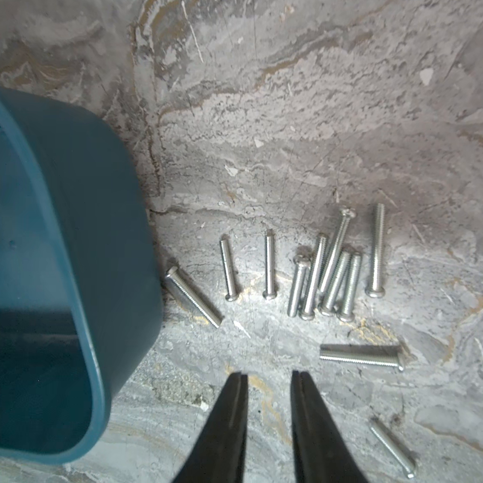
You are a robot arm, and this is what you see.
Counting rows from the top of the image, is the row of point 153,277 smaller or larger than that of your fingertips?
smaller
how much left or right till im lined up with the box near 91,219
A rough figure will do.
75 mm left
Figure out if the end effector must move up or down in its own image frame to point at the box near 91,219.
up
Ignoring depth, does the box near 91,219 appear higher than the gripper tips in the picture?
yes
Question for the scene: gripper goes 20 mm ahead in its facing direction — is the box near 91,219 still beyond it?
yes
